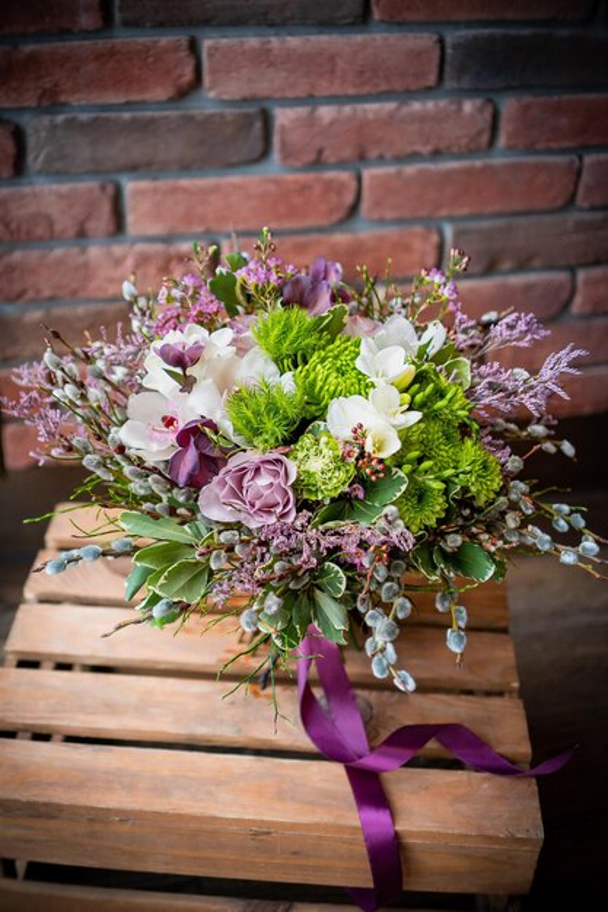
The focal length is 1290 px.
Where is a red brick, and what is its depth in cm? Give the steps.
Location: (320, 64)
Edge pixels: (206, 70), (436, 61)
Size in pixels = sqrt((436 - 206)^2 + (70 - 61)^2) = 230 px
Real size ≈ 19.1 cm
Depth = focal length * real size / size in pixels = 1290 * 19.1 / 230 = 107.1 cm
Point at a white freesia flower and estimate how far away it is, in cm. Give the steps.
Location: (372, 420)
Edge pixels: (327, 414), (419, 420)
Size in pixels = sqrt((419 - 327)^2 + (420 - 414)^2) = 92 px
Real size ≈ 5.3 cm
Depth = focal length * real size / size in pixels = 1290 * 5.3 / 92 = 74.3 cm
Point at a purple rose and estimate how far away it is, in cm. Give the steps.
Location: (251, 491)
Edge pixels: (199, 503), (295, 478)
Size in pixels = sqrt((295 - 199)^2 + (503 - 478)^2) = 99 px
Real size ≈ 5.7 cm
Depth = focal length * real size / size in pixels = 1290 * 5.7 / 99 = 74.3 cm
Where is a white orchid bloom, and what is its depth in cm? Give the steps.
Location: (185, 341)
Edge pixels: (142, 380), (232, 334)
Size in pixels = sqrt((232 - 142)^2 + (380 - 334)^2) = 101 px
Real size ≈ 6.2 cm
Depth = focal length * real size / size in pixels = 1290 * 6.2 / 101 = 79.2 cm
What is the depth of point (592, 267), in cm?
121.5
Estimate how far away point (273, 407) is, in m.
0.755
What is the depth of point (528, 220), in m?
1.180
